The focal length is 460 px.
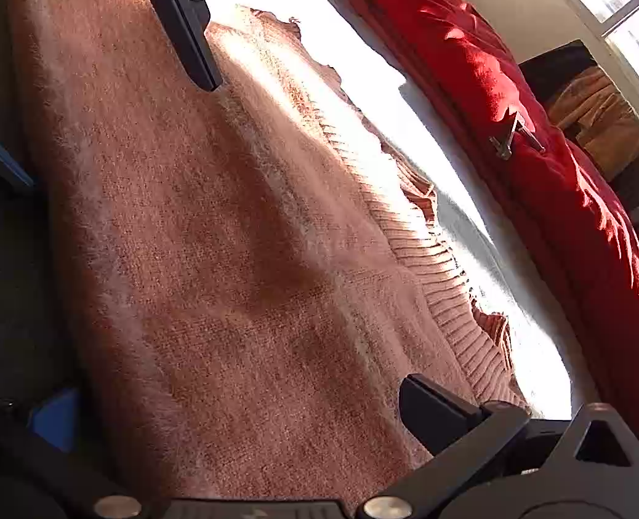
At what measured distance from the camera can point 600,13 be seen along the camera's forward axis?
5.812ft

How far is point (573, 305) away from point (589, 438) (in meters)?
0.580

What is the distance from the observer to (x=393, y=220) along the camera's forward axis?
287 millimetres

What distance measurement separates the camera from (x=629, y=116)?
131.3cm

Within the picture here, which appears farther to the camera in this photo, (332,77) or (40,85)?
(332,77)

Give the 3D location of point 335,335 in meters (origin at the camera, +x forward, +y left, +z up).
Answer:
(0.182, -0.007, -0.030)

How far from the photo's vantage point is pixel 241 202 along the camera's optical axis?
0.193 metres

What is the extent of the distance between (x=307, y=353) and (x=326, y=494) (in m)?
0.054

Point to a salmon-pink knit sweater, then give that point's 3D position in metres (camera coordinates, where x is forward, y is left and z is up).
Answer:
[221, 247], at (0.175, 0.038, 0.005)

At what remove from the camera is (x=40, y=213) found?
14.6 centimetres

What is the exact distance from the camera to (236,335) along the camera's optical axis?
15.6 centimetres

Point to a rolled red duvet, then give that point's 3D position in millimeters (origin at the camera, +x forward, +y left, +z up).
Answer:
(574, 200), at (569, -359, 82)

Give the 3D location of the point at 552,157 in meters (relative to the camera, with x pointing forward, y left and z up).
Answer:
(0.664, -0.381, 0.164)

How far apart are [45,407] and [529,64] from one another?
182.6 centimetres

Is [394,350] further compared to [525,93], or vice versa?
[525,93]

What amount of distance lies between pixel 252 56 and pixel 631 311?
57.8 cm

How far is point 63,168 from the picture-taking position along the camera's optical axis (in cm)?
14.1

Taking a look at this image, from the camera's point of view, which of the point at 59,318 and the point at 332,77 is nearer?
the point at 59,318

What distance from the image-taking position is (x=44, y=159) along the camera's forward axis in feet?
0.460
